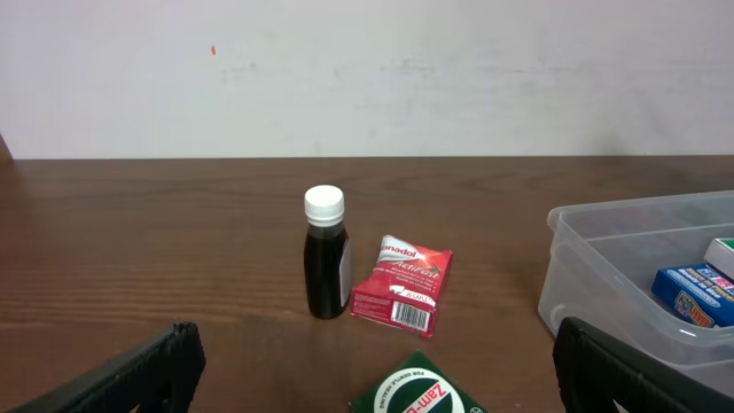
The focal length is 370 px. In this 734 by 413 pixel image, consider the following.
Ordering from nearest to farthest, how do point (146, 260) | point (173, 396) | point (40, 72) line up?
point (173, 396)
point (146, 260)
point (40, 72)

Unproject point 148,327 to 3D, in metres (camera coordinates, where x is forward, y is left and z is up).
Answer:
(0.313, 0.187, -0.102)

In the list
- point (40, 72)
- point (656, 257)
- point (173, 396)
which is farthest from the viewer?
point (40, 72)

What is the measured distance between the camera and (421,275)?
31.5cm

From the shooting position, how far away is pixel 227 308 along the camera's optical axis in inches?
13.14

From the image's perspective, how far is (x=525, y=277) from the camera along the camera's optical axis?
36.9cm

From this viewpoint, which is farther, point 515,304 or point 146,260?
point 146,260

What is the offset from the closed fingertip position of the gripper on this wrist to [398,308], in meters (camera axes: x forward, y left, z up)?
(0.210, -0.025, -0.049)

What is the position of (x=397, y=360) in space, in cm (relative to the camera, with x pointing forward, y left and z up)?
(28.7, -2.2, -11.9)

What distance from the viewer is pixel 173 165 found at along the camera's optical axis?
1.959 ft

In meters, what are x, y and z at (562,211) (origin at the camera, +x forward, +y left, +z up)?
(0.285, -0.148, -0.003)

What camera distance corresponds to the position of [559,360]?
9.4 cm

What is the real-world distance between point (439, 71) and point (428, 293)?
0.370m

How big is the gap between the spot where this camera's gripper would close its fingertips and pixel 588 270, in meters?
0.209

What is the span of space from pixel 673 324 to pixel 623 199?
1.200 feet

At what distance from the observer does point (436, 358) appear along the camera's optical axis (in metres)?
0.289

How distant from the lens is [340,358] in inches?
11.38

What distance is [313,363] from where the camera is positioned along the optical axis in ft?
0.935

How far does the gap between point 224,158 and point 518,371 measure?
1.739 ft

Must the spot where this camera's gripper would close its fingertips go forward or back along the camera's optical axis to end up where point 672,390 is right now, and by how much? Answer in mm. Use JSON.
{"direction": "back", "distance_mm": 36}

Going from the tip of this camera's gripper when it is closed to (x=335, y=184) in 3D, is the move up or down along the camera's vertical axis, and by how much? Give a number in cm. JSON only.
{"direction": "up", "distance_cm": 6.7}

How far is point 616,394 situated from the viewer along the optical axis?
72 mm

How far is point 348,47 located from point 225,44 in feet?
0.567

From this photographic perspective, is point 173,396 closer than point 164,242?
Yes

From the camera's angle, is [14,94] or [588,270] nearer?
[588,270]

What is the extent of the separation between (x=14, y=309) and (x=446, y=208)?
45.4 cm

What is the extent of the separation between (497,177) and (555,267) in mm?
282
